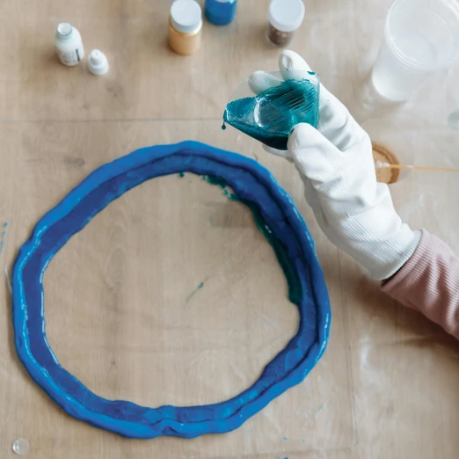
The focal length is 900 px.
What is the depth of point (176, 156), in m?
0.837
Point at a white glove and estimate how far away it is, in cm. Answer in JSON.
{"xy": [348, 186], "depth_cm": 74.6}
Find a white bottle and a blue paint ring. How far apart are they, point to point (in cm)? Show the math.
White bottle: at (69, 45), depth ≈ 81.4 cm
Blue paint ring: at (94, 202), depth ≈ 81.4 cm
Gap across the image ≈ 14.4 cm
Depth gap = 81.4 - 81.4 = 0.0 cm
Straight-line distance = √(gap across the image² + depth gap²) = √(14.4² + 0.0²) = 14.4 cm
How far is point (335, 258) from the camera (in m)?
0.843
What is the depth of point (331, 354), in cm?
81.9
